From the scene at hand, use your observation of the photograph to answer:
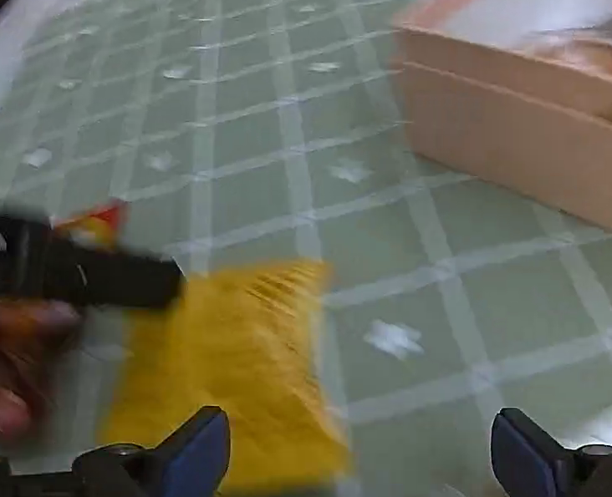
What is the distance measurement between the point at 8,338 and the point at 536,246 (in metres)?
0.21

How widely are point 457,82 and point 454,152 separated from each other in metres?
0.04

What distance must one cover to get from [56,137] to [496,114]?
289 mm

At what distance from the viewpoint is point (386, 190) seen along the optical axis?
26.8 centimetres

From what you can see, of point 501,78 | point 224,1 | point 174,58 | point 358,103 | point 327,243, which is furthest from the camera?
point 224,1

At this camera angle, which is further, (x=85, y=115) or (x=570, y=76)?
(x=85, y=115)

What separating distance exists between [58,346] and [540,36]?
0.910 ft

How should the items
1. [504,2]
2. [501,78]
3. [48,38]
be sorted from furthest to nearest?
[48,38], [504,2], [501,78]

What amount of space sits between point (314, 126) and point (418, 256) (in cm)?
10.9

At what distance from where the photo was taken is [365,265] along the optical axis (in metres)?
0.24

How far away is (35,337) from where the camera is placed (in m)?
0.24

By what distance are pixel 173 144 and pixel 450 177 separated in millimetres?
157

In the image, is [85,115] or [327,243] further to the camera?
[85,115]

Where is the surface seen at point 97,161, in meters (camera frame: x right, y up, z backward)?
(-0.123, 0.051, -0.350)

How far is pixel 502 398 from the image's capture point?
0.19 metres

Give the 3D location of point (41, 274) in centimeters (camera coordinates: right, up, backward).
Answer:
(-6.0, -0.5, -13.3)

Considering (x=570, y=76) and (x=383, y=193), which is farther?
(x=383, y=193)

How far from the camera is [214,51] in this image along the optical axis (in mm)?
409

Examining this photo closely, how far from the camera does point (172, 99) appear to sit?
14.84 inches

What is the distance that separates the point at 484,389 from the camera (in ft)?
0.63

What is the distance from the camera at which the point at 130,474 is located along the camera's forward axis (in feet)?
0.28

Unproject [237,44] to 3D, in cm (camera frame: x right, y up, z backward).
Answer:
(-4.8, 13.8, -40.8)

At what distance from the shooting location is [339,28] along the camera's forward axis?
0.39 meters
